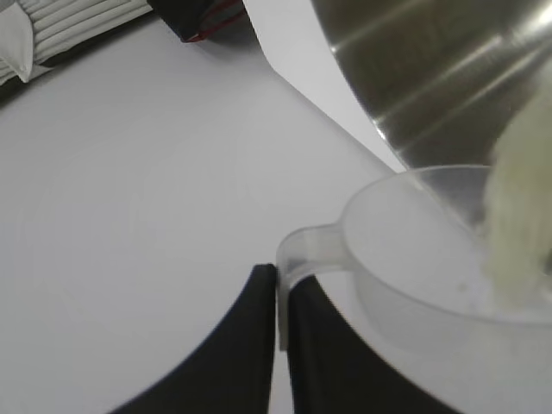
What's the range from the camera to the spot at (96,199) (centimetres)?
60.1 centimeters
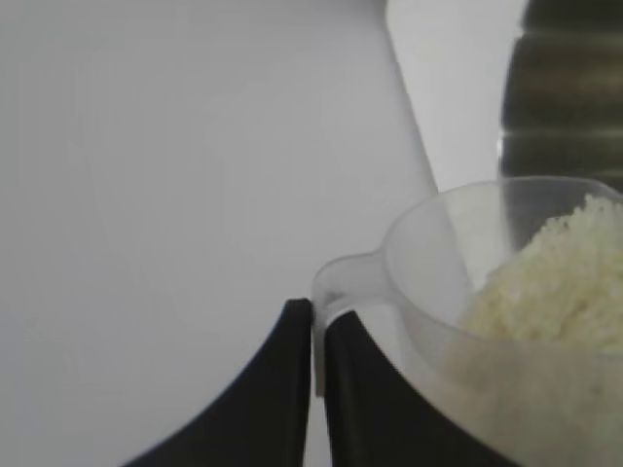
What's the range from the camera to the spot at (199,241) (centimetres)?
48.1 centimeters
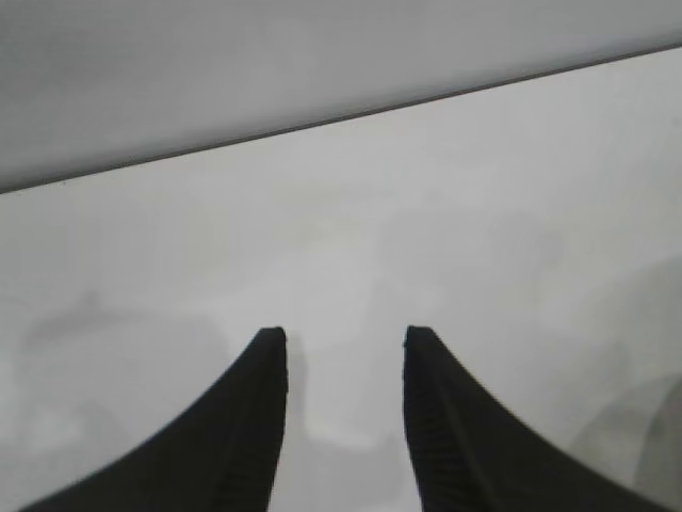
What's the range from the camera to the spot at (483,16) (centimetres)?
28.0 centimeters
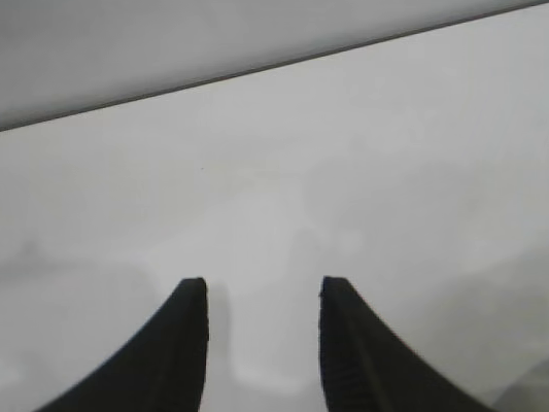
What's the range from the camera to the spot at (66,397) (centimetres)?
7.5 centimeters
